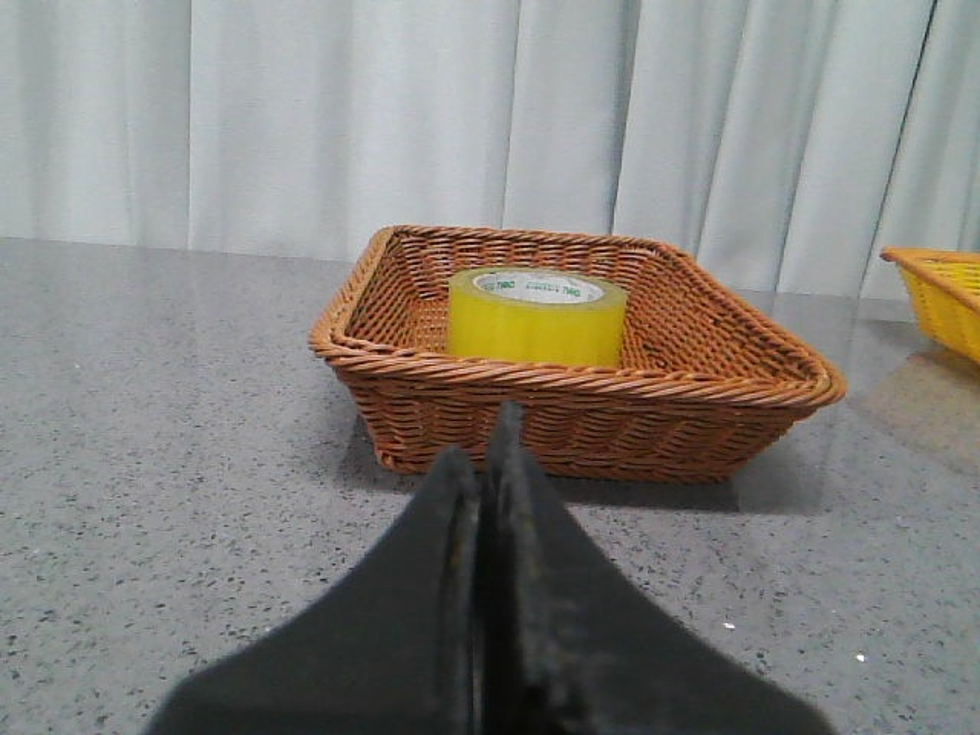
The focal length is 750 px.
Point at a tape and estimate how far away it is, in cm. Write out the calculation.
Position in the image: (536, 316)
Edge pixels: (448, 310), (624, 322)
Size in pixels = √((624 - 448)² + (322 - 310)²) = 176 px
Physical size ≈ 10.5 cm
Distance from the camera = focal length × physical size / size in pixels = 750 × 10.5 / 176 = 44.7 cm
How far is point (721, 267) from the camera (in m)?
0.816
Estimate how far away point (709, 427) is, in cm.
33.3
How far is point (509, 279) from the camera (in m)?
0.504
